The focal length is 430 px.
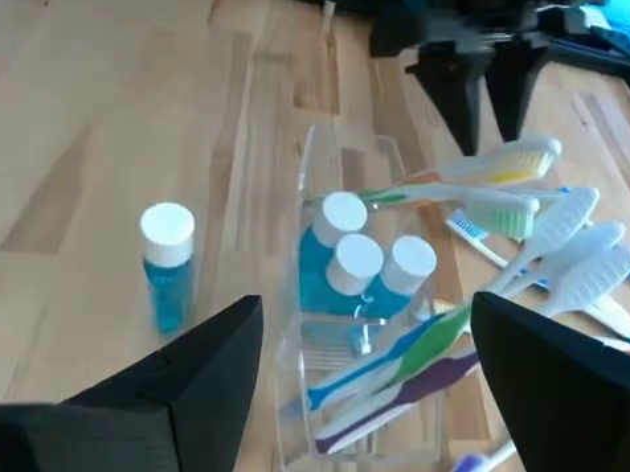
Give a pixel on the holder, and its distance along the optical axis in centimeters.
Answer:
(364, 308), 19.9 centimeters

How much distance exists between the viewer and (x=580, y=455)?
0.066m

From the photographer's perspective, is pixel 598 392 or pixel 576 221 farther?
pixel 576 221

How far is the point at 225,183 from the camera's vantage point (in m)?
0.319

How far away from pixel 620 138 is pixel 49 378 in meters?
0.580

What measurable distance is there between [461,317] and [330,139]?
0.791 ft

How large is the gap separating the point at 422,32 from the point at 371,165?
13.0 cm

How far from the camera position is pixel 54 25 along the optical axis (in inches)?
14.44

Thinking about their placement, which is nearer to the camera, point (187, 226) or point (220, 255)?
point (187, 226)

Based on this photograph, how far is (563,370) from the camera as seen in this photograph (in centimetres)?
6.9

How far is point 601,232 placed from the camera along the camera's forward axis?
151 millimetres

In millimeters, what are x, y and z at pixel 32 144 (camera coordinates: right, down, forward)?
(-194, -63, 300)

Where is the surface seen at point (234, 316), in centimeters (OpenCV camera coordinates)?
(-1.7, 1.7, 9.0)

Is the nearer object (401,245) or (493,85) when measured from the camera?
(401,245)

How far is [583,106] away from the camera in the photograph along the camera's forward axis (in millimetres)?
493

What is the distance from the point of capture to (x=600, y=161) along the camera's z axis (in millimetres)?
440

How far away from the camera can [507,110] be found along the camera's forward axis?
33.4 centimetres

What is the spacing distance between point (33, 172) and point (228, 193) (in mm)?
126
